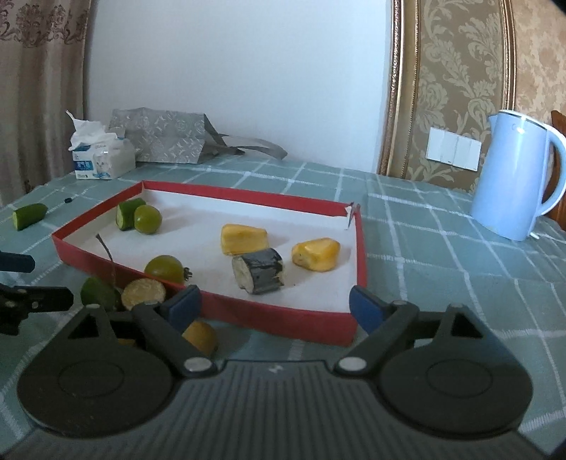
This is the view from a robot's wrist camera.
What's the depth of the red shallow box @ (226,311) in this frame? Close to 17.8 cm.
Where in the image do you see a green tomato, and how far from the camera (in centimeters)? (166,269), 19.7 cm
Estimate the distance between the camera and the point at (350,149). 75.8 cm from the camera.
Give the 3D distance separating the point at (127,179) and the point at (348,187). It's about 45.2 cm.
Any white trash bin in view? No.
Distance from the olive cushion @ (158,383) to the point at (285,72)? I'd need a view that shows the olive cushion, and this one doesn't.
